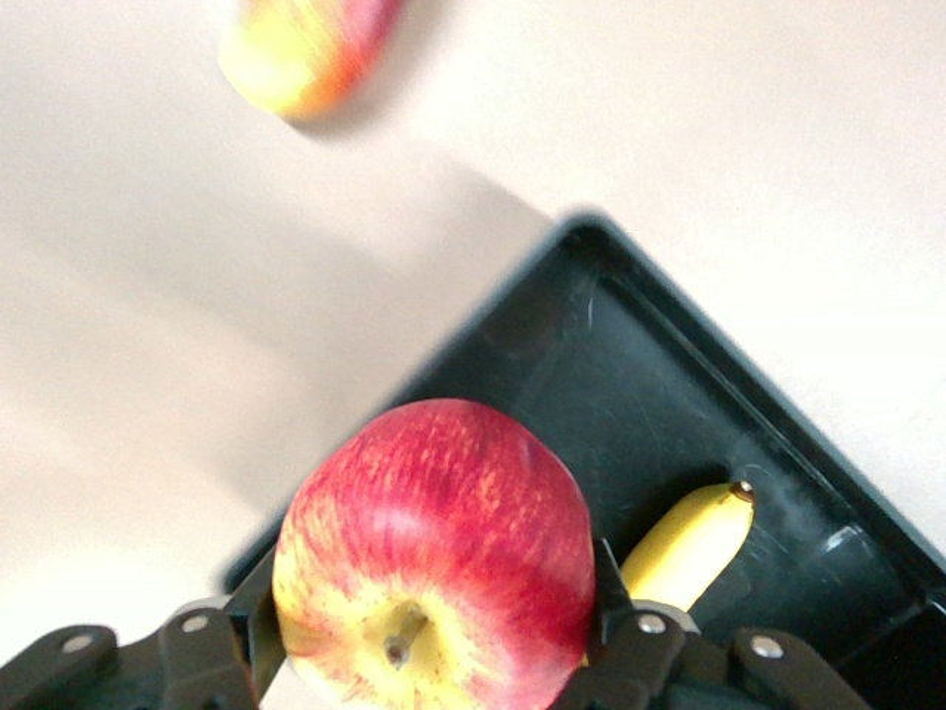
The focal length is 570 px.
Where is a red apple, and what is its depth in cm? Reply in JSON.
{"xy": [436, 549], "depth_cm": 11.0}
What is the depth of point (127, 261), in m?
0.34
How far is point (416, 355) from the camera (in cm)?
33.1
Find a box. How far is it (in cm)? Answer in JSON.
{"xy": [591, 370], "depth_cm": 32.1}
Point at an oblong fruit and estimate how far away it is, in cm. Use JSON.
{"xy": [303, 52], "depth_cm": 25.1}
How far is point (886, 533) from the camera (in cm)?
32.1
